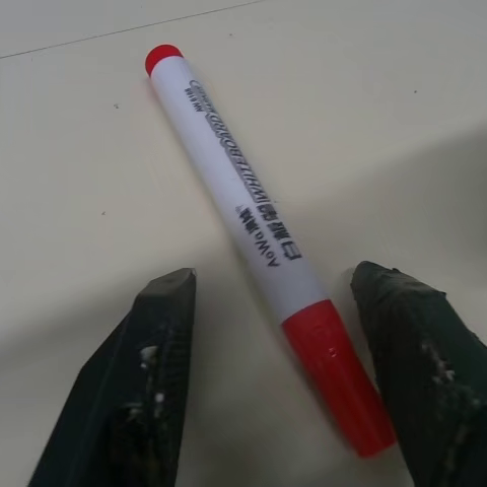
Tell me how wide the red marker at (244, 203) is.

about 1.3 centimetres

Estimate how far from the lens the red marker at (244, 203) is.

about 10.6 centimetres

